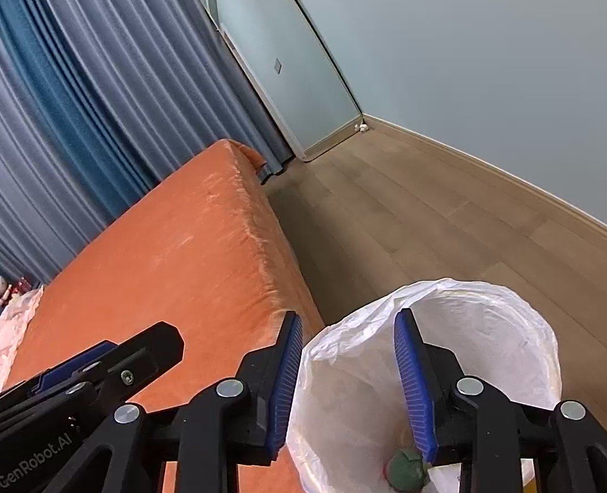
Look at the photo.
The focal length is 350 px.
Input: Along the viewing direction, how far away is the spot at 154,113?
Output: 185.8 cm
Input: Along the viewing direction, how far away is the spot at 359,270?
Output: 121.7 cm
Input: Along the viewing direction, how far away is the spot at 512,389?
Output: 33.6 cm
